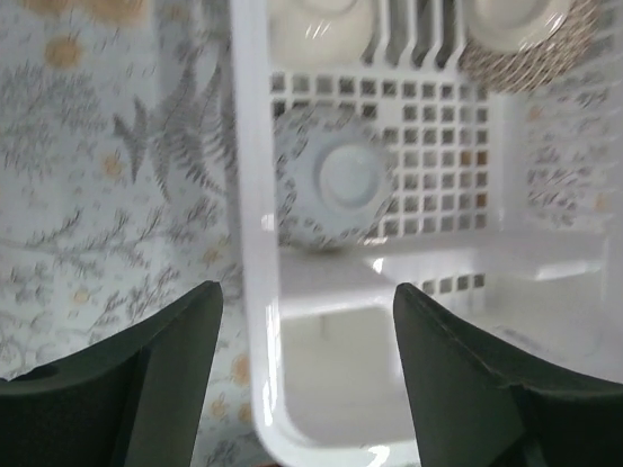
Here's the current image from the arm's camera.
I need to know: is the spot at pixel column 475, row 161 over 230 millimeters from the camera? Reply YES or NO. YES.
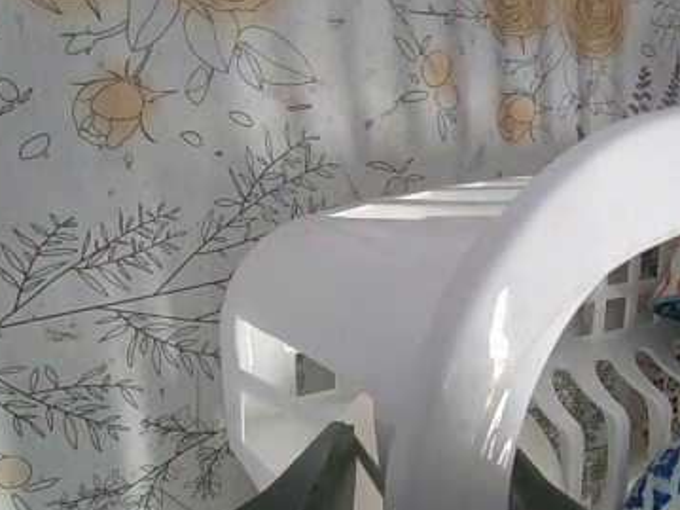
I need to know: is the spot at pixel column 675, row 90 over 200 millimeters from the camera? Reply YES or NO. YES.
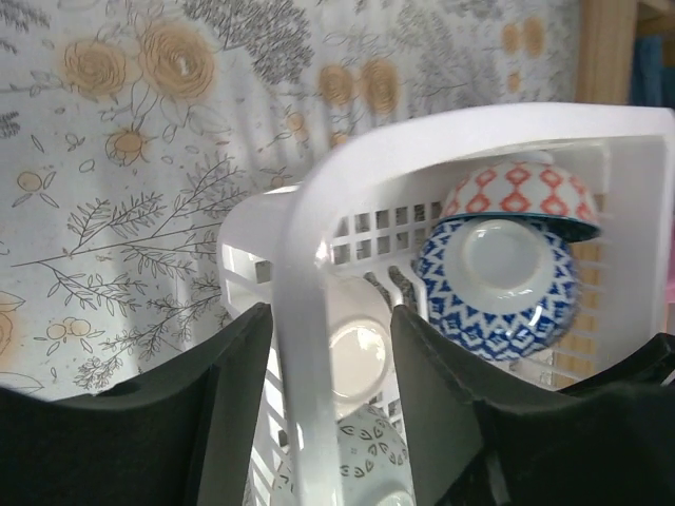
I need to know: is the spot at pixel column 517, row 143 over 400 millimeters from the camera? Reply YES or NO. NO.
